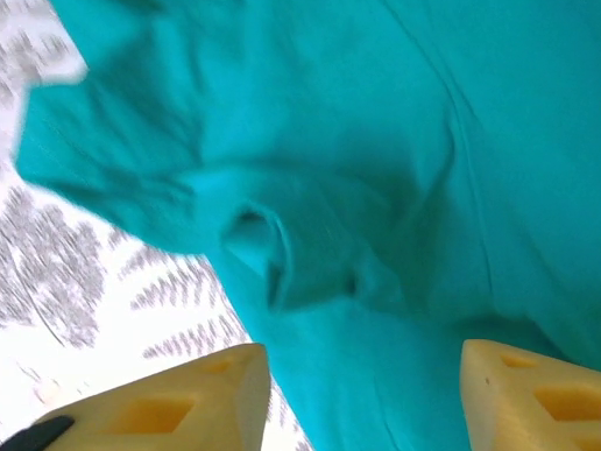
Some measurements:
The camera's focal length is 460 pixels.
Q1. If the jaws kept going straight ahead, would they pass within 2 cm of the teal fabric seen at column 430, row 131? (Y/N)
A1. N.

Q2. Along the gripper's pointing direction, how far is the fingertip plane from the teal fabric? Answer in cm. Roughly is fine. Number only.
A2. 8

